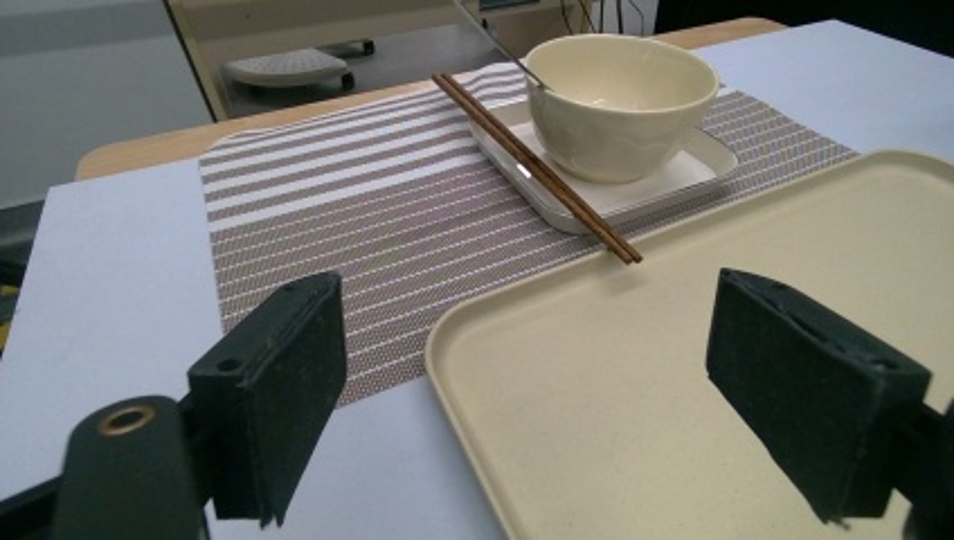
The estimated depth of the striped placemat from the camera is 12.9 inches.
The real width of the bowl is roughly 4.0 inches.
Measured from the camera, the bowl is 10.5 inches away.
